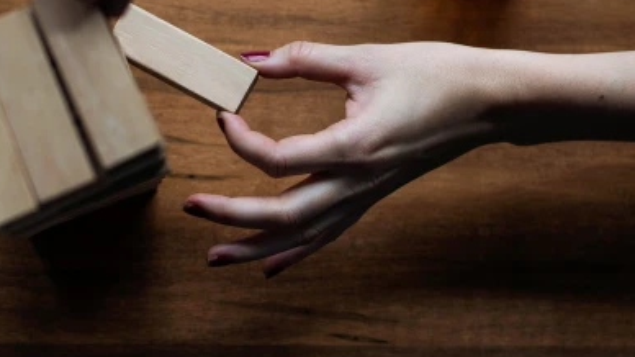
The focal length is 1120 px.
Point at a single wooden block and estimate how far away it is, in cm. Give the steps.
Pixel: (35, 105)
Endpoints: (0, 17), (69, 192)
Apparent size = sqrt((69 - 0)**2 + (192 - 17)**2) = 188 px
Physical size ~ 6.8 cm
Depth = focal length * physical size / apparent size = 1120 * 6.8 / 188 = 40.5 cm
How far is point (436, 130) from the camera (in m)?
0.511
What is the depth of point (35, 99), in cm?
40.3
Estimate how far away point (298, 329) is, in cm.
56.5
